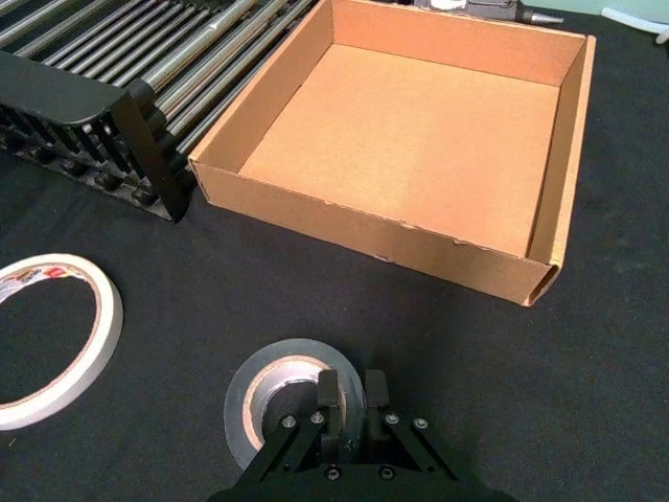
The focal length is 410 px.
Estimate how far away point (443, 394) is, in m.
0.192
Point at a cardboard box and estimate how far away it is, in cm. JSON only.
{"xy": [410, 136], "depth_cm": 28.9}
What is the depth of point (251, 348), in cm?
20.9
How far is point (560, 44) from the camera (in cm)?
28.9
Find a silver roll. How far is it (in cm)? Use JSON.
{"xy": [172, 63], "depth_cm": 21.8}
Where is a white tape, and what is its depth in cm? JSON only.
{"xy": [66, 387], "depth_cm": 19.3}
